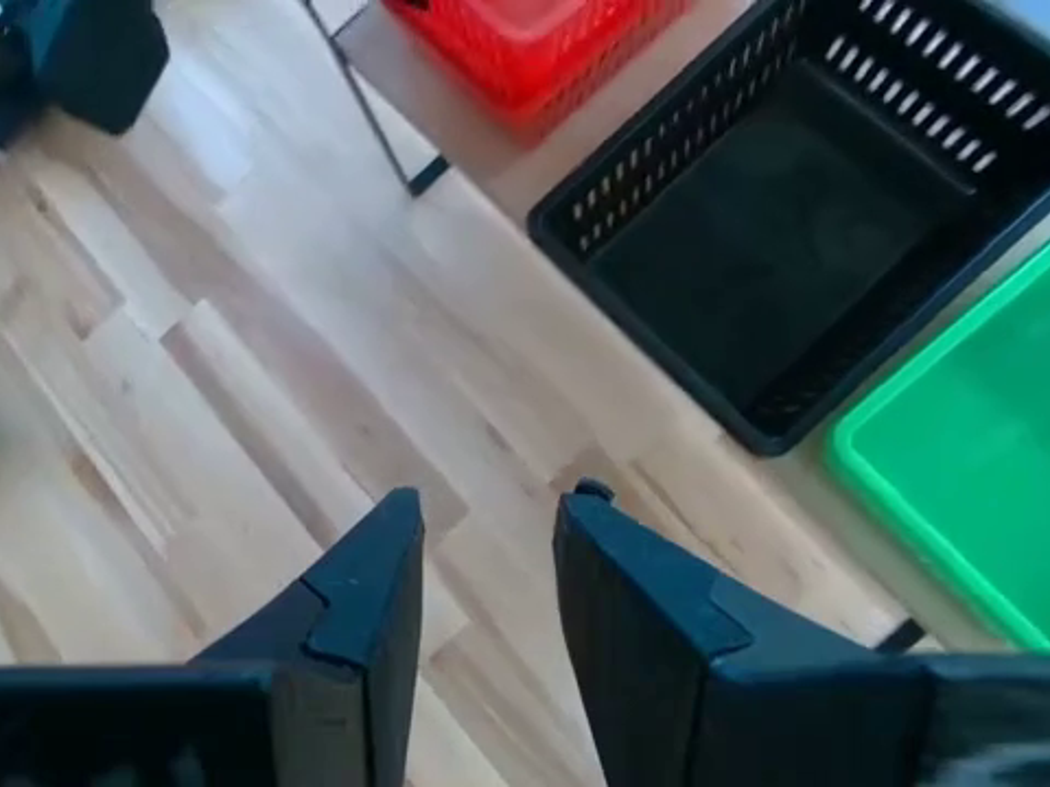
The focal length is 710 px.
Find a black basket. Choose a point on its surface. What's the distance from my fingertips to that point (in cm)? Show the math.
Where the fingertips would meet: pixel (490, 517), depth ≈ 10.9 cm
Black basket: pixel (880, 130), depth ≈ 28.0 cm
Ahead = object depth - fingertip depth = 28.0 - 10.9 = 17.1 cm
Right of the fingertips ≈ 17.3 cm
Down from the fingertips ≈ -12.5 cm
Total distance = √(ahead² + right² + down²) = √(17.1² + 17.3² + (-12.5)²) = 27.3 cm
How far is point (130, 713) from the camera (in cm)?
3.4
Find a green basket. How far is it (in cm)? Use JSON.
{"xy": [972, 444], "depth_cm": 25.7}
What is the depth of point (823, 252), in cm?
27.8
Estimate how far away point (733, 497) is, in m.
0.412
